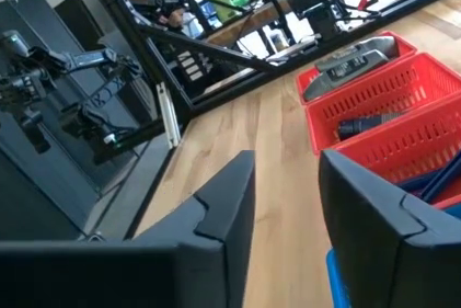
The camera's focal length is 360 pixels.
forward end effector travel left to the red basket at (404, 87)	31 centimetres
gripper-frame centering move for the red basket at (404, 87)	right 16 centimetres, then down 6 centimetres
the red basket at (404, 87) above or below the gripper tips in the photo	above
